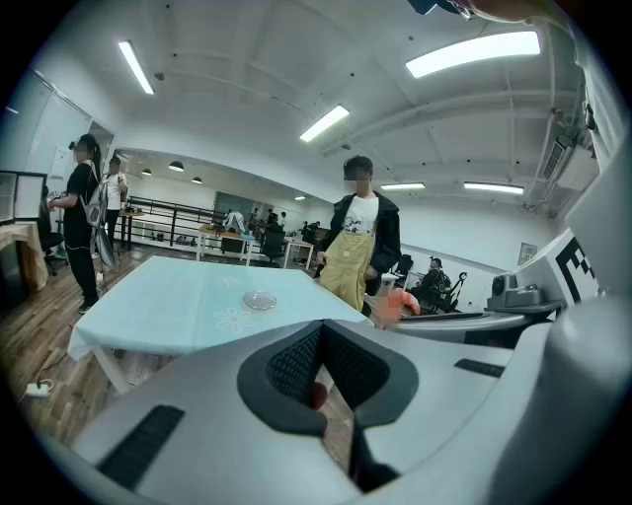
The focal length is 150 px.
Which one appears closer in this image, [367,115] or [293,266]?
[367,115]

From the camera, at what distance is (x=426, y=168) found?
2880mm

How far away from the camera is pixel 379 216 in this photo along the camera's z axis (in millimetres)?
958

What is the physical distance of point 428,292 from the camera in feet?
8.185

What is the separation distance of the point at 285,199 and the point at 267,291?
230.86 inches

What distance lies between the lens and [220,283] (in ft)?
2.350

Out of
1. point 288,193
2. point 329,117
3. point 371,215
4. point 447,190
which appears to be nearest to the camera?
point 371,215

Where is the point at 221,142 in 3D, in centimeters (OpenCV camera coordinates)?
(-209.9, -234.1, 250.1)

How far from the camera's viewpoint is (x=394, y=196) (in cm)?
472.6

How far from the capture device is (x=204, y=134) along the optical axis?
2.252 metres

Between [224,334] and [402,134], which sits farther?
[402,134]

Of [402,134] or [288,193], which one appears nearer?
[402,134]

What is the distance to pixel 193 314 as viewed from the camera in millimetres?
428

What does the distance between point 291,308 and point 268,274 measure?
0.438 m

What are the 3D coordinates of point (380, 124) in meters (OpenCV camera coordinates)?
(1.158, -2.311, 2.155)

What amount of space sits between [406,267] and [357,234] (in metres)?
4.036

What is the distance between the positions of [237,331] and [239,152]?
370.7 cm

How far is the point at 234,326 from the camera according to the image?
0.455m

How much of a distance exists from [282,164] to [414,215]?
4127 millimetres

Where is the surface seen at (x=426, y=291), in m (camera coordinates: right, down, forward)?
(2.125, 0.829, 2.501)

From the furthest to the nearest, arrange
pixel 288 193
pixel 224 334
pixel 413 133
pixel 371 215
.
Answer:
pixel 288 193
pixel 413 133
pixel 371 215
pixel 224 334

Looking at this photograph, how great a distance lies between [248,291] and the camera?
2.401ft

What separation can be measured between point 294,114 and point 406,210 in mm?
4185
